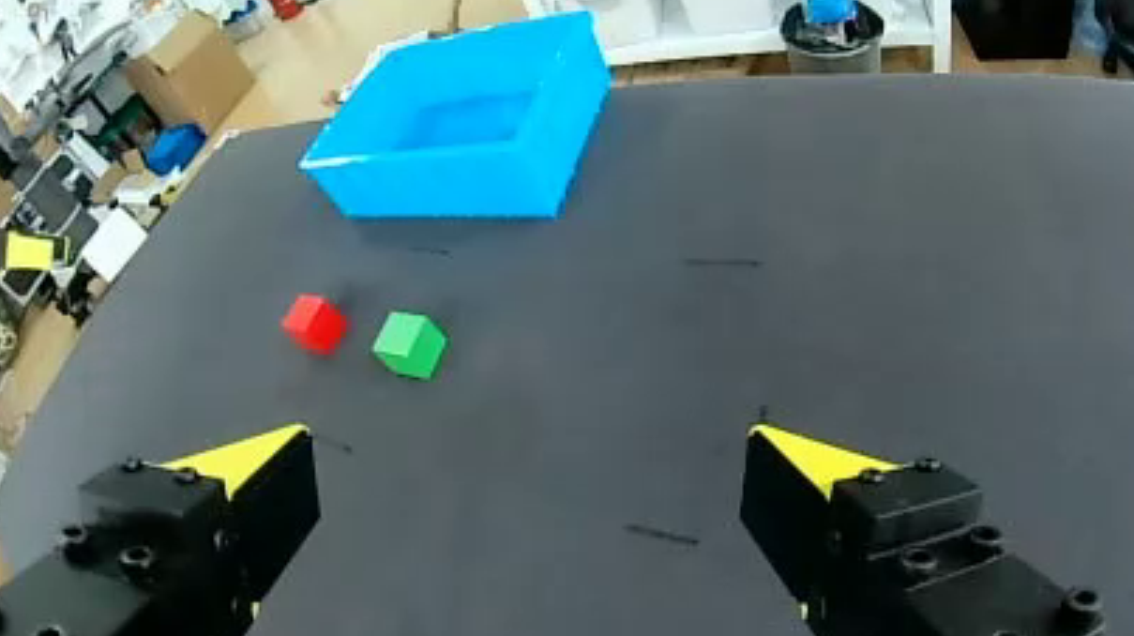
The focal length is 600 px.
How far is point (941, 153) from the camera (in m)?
0.322
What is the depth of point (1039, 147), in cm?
28.8
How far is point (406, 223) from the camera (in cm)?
47.6
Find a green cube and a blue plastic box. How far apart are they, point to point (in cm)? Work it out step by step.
Green cube: at (409, 344), depth: about 35.0 cm
Blue plastic box: at (471, 122), depth: about 54.2 cm
Difference in the image plane: about 17.0 cm
Depth difference = 54.2 - 35.0 = 19.2 cm
Distance = sqrt(difference in the image plane^2 + depth difference^2) = sqrt(17.0^2 + 19.2^2) = 25.6 cm
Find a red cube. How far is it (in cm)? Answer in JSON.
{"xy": [316, 325], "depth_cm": 40.4}
